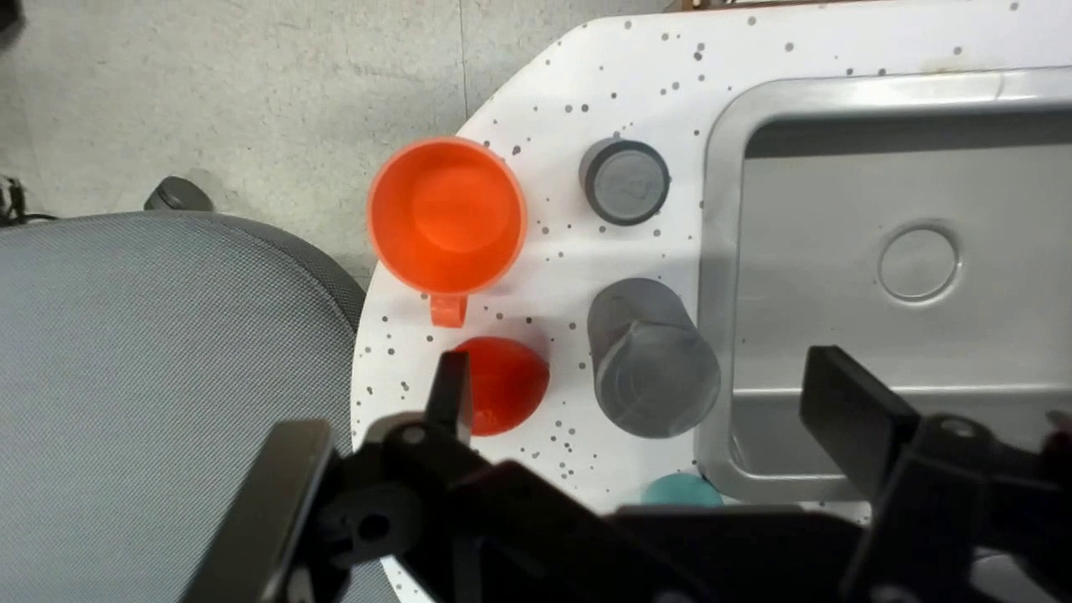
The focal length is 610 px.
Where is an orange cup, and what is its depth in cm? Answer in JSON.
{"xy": [445, 193], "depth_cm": 25.8}
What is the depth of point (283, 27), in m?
0.784
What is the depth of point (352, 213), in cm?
84.7
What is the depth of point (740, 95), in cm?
24.4
